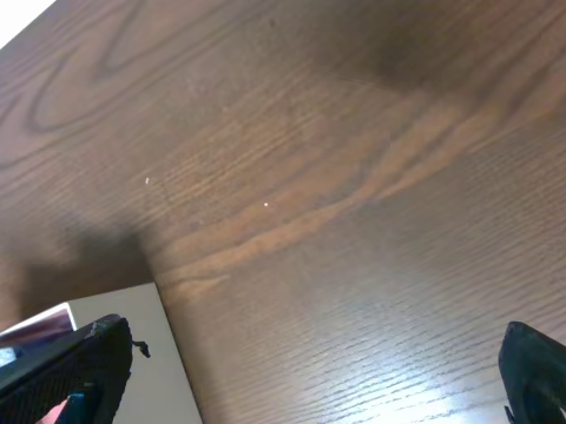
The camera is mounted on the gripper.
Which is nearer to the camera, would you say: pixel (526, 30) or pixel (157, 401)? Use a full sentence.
In this photo, of pixel (526, 30) and pixel (157, 401), the one closer to the camera is pixel (526, 30).
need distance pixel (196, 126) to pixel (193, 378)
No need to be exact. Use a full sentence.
Taking depth into account, pixel (196, 126) and pixel (193, 378) are 227mm apart.
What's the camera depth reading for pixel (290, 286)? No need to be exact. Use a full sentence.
The camera sees pixel (290, 286) at a depth of 316mm.
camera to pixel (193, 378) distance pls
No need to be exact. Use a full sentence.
The z-distance from the camera to pixel (193, 378) is 348mm.
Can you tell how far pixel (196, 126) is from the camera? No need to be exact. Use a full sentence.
The distance between the lens and pixel (196, 126) is 354mm.
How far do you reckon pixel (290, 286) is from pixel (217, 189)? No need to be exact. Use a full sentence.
The estimated distance from pixel (217, 189) to pixel (290, 286) is 108mm.
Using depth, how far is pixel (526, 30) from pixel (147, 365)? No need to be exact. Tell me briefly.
Straight-line distance, pixel (526, 30) to pixel (147, 365): 381mm.
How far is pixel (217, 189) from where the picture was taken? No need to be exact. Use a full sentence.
From the lens, pixel (217, 189) is about 344mm away.
